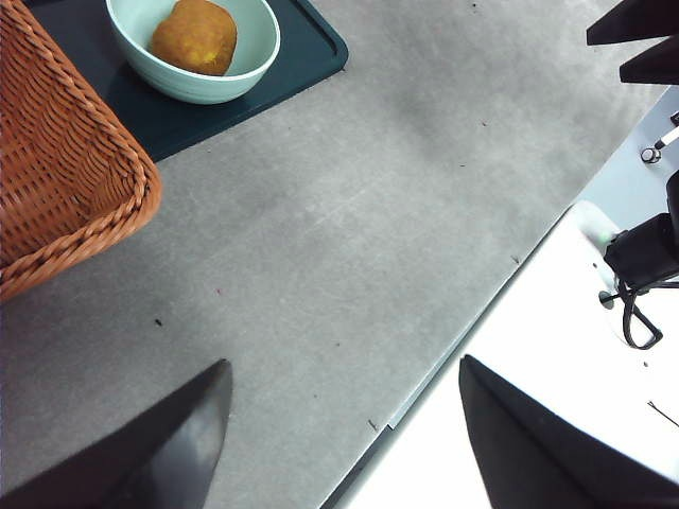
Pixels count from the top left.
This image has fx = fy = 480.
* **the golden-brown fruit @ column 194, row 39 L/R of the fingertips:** left
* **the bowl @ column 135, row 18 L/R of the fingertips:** left
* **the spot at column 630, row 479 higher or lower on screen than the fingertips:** lower
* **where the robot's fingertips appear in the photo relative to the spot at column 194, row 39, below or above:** below
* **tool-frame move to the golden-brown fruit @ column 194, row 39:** 111 mm left, 94 mm up, 275 mm forward
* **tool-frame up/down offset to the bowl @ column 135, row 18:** 111 mm up
